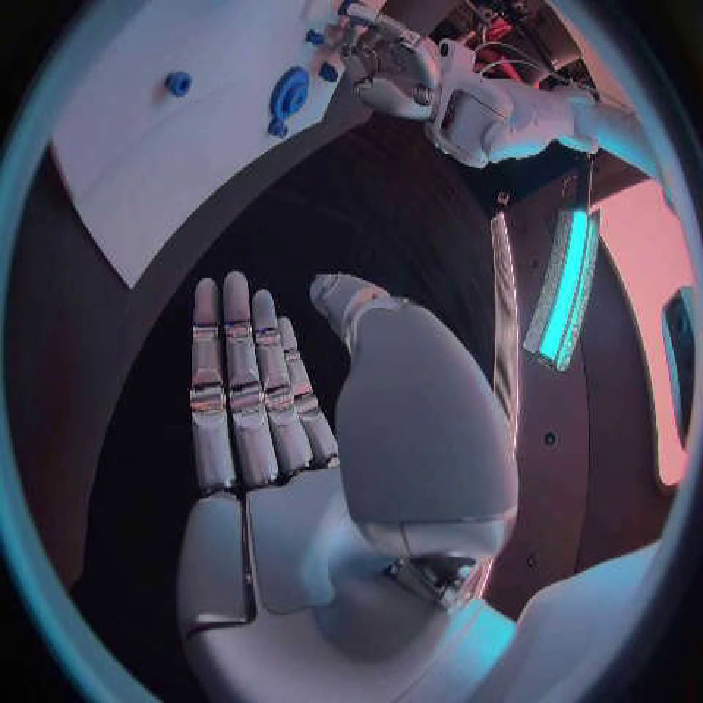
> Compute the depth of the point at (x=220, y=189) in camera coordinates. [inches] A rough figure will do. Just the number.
8
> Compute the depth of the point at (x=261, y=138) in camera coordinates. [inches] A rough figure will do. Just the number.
8
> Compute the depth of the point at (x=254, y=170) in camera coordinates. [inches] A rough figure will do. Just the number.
10
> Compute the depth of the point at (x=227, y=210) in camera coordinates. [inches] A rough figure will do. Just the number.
10
